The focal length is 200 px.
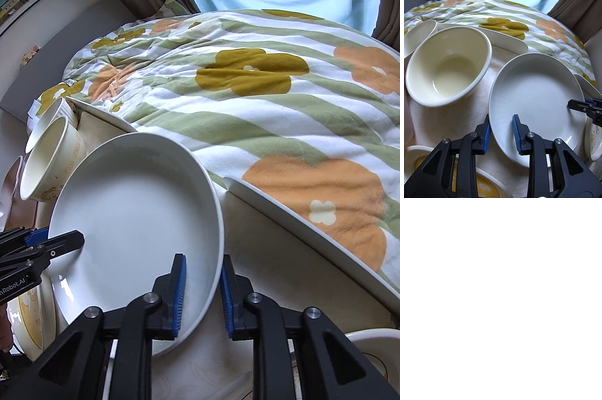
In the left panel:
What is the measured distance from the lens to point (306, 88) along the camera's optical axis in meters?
0.346

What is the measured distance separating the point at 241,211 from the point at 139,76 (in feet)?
2.344

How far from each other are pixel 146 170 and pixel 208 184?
0.071 meters

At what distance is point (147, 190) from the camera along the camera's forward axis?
0.530 ft

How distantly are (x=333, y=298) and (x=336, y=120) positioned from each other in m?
0.368

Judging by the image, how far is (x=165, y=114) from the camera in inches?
17.48

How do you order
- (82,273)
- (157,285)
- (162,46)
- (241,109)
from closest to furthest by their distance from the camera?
(157,285) → (82,273) → (241,109) → (162,46)

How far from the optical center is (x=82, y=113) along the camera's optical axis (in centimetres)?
25.2

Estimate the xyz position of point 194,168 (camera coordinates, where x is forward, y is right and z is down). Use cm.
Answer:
(13.1, -0.4, -2.1)

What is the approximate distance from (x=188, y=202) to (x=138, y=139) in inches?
2.87

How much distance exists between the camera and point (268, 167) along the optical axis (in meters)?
0.306

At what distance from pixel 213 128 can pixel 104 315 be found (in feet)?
1.185

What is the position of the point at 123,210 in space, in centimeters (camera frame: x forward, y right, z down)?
(16.4, -6.9, 0.9)

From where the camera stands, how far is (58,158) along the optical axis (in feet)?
0.501

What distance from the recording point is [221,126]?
35.9 centimetres

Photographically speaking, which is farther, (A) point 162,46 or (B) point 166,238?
(A) point 162,46

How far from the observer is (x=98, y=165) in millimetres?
167

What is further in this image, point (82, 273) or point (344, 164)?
point (344, 164)

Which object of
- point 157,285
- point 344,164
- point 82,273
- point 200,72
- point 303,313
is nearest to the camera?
point 303,313

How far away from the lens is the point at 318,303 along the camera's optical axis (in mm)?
89

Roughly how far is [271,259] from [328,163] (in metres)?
0.277

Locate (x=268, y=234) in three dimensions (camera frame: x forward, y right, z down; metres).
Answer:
(0.115, 0.042, 0.021)

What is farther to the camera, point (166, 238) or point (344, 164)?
point (344, 164)
